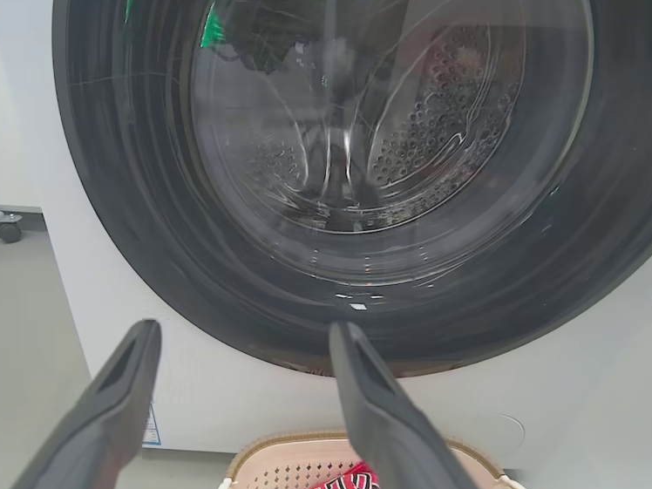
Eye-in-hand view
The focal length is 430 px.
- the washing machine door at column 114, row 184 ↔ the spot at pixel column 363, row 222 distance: 22.9 cm
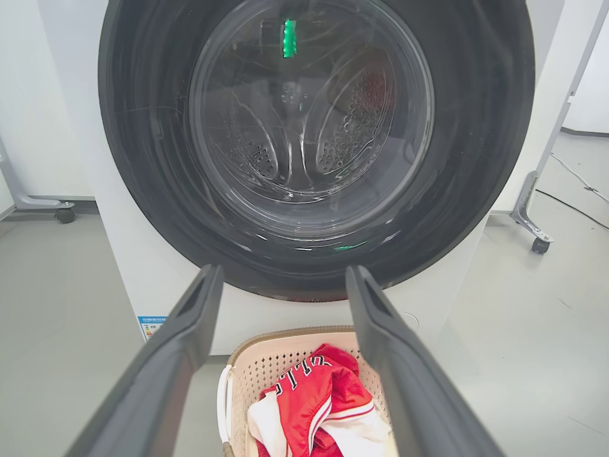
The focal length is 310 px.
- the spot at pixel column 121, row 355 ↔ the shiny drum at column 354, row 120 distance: 63.1 cm
